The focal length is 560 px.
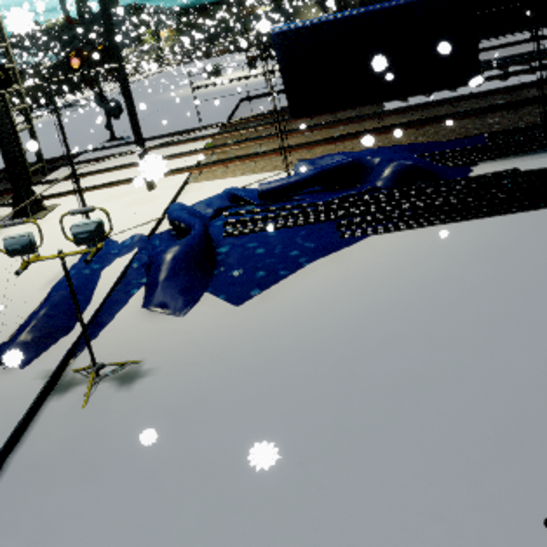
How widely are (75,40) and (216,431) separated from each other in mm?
19769

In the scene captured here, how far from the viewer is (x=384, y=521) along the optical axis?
13.2 ft

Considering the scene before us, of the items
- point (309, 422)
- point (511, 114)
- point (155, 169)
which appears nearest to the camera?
point (155, 169)

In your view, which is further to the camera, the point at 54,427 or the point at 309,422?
the point at 54,427

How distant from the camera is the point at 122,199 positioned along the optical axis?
12.6m

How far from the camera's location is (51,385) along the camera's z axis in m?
6.15

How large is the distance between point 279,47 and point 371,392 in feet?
26.0

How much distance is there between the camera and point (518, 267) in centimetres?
665

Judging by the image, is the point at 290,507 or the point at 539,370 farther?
the point at 539,370

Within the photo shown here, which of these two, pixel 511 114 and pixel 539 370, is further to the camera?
pixel 511 114

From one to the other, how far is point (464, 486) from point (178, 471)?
211 centimetres

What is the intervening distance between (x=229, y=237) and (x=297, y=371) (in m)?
3.87

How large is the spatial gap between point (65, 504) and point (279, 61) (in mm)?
8880

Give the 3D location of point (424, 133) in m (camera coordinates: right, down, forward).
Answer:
(3.45, -3.29, 12.72)

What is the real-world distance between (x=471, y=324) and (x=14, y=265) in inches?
301

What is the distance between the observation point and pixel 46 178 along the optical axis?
16.9 metres

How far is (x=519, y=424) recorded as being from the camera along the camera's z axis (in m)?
4.56

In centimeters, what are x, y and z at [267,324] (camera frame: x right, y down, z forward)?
(-9, 52, 655)

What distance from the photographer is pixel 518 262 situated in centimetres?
676

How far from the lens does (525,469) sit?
4191 mm

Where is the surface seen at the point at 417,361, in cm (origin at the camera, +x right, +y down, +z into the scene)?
(129, 74, 545)

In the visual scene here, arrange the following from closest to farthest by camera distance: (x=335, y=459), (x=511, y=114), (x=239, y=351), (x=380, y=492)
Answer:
(x=380, y=492) → (x=335, y=459) → (x=239, y=351) → (x=511, y=114)

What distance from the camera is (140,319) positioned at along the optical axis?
7279 millimetres
